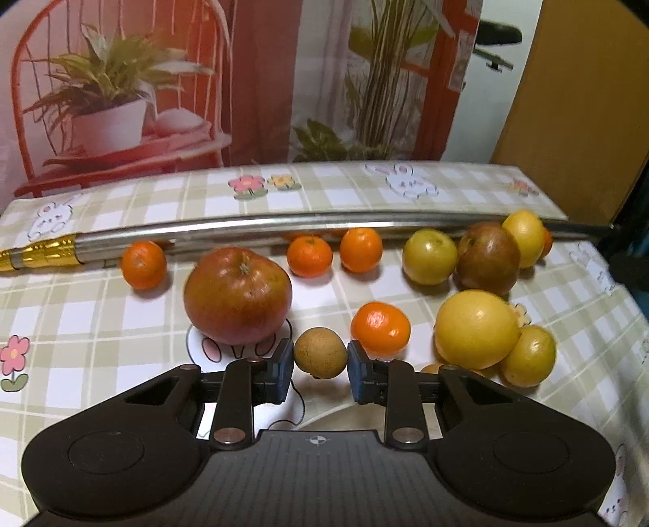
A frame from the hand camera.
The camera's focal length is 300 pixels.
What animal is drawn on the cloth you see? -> The cloth has cartoon white rabbits on it.
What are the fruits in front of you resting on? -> They are resting on a table covered with a patterned tablecloth.
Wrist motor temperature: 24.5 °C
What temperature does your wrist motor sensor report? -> My wrist motor sensor reports 24.5 °C.
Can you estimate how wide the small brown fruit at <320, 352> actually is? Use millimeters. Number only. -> 25
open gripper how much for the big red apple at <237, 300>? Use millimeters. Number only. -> 61
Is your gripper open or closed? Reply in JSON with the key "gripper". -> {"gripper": "open"}
